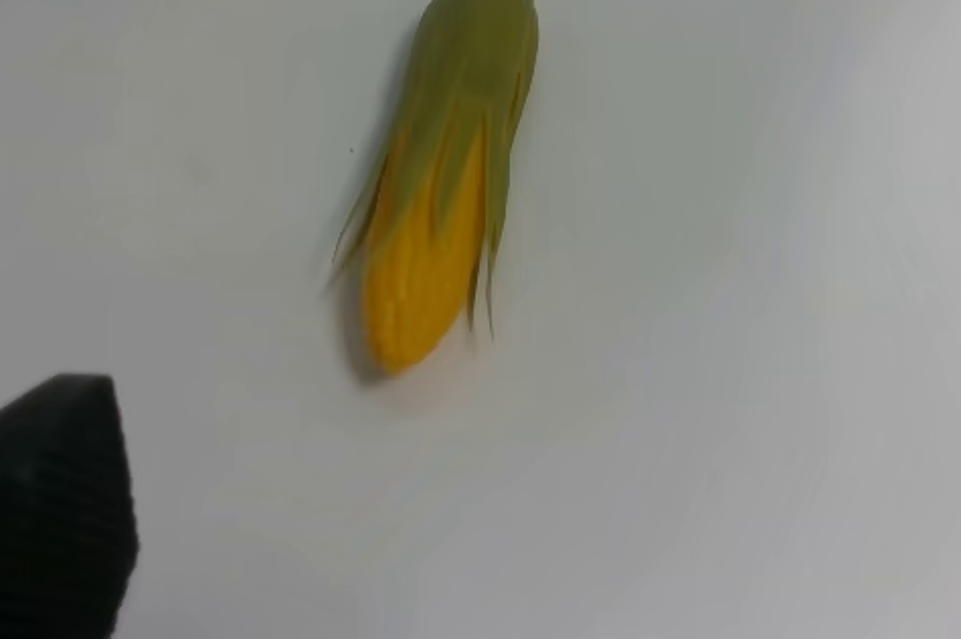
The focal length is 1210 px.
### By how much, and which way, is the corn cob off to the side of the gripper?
left by 5.5 cm

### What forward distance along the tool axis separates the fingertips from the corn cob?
roughly 28.9 cm

